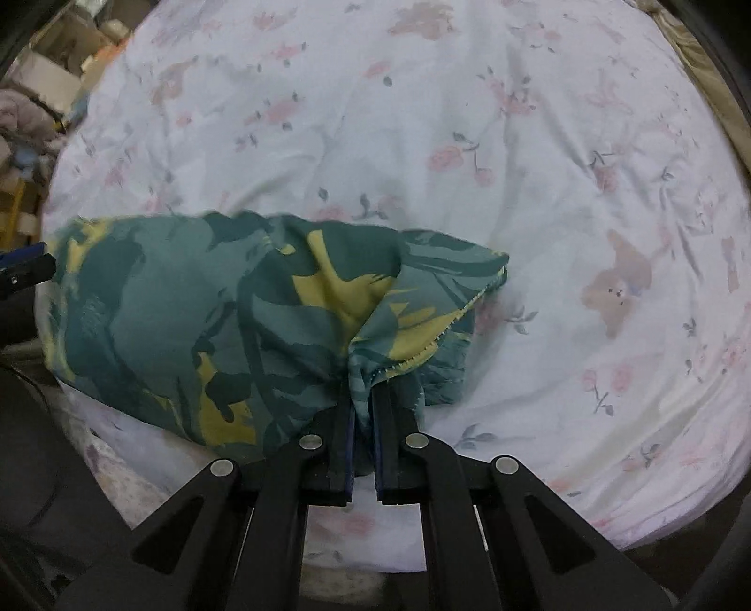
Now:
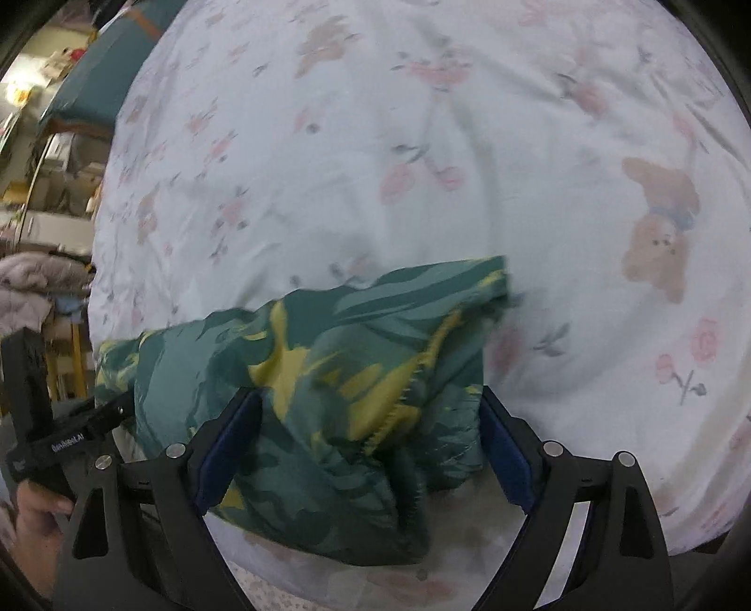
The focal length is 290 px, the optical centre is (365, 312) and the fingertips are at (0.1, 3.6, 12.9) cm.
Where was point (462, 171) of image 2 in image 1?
[494, 175]
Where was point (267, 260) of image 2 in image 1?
[298, 166]
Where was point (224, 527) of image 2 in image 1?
[139, 423]
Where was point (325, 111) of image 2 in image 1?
[403, 73]
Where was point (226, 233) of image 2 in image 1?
[263, 127]
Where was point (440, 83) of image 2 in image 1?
[505, 106]
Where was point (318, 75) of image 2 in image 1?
[409, 42]
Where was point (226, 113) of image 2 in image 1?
[302, 26]
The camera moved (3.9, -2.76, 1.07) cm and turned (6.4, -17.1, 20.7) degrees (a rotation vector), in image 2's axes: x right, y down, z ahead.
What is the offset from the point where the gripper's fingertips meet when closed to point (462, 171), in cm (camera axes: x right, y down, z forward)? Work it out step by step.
Same point in image 1: (494, 175)
Lens distortion: large, but it mostly cancels out here
Without the rotation = (494, 175) rotated by (-6.4, 17.1, -20.7) degrees = (540, 137)
Shift in x = 540 - 462 = 78 px
Pixels from centre = 540 - 365 = 175 px
Depth = (focal length * move right - pixels from centre * move ahead) / shift = (290 * 3.9 - 175 * 1.07) / 78 = (1131 - 187.25) / 78 = 943.75 / 78 = 12.1 cm
Right of the camera ≈ 4.6 cm
Down from the camera ≈ -6.8 cm
Offset = (right, down, depth) - fingertips = (4.6, -6.8, 12.1) - (0.1, 3.6, 12.9) = (4.5, -10.4, -0.8) cm
Between the fingers? no
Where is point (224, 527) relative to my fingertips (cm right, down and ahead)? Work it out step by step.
Same point in image 1: (139, 423)
Lens distortion: large, but it mostly cancels out here
Without the rotation = (139, 423) rotated by (-6.4, 17.1, -20.7) degrees = (296, 495)
Shift in x = 296 - 224 = 72 px
Pixels from centre = 296 - 365 = -69 px
Depth = (focal length * move right - pixels from centre * move ahead) / shift = (290 * 3.9 - (-69) * 1.07) / 72 = (1131 - (-73.83)) / 72 = 1204.83 / 72 = 16.7 cm
Right of the camera ≈ -11.5 cm
Down from the camera ≈ 17.6 cm
Offset = (right, down, depth) - fingertips = (-11.5, 17.6, 16.7) - (0.1, 3.6, 12.9) = (-11.6, 14.0, 3.8) cm
Between the fingers? no
